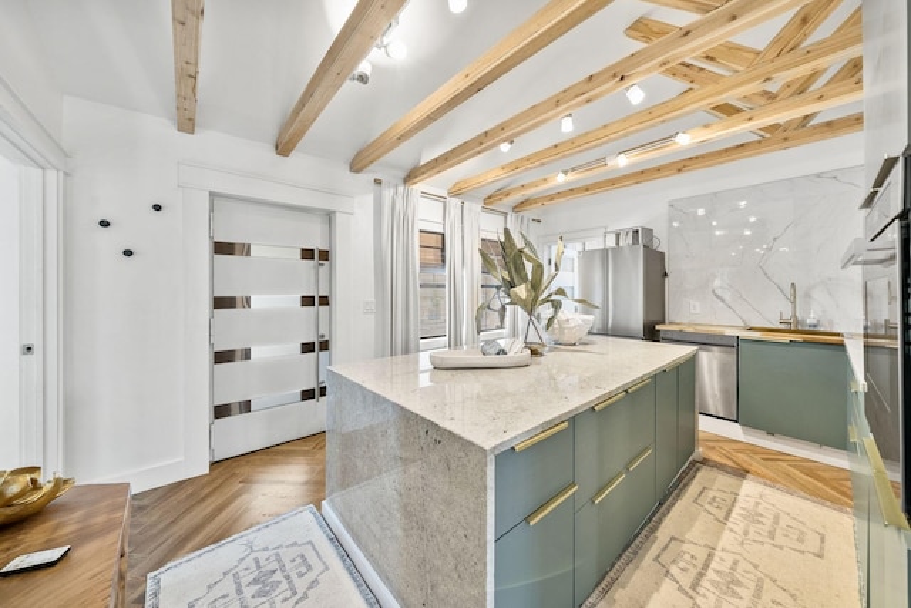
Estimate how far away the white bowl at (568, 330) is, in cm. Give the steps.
Endpoints: (550, 329), (590, 329)
True size ≈ 28.6 cm
Apparent size = 590 - 550 = 40 px
Focal length ≈ 340 px
Depth = focal length · true size / apparent size = 340 · 28.6 / 40 = 243.1 cm
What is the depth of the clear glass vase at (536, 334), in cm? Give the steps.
Endpoints: (529, 316), (537, 356)
True size ≈ 24.4 cm
Apparent size = √((537 - 529)² + (356 - 316)²) = 41 px
Depth = focal length · true size / apparent size = 340 · 24.4 / 41 = 202.3 cm
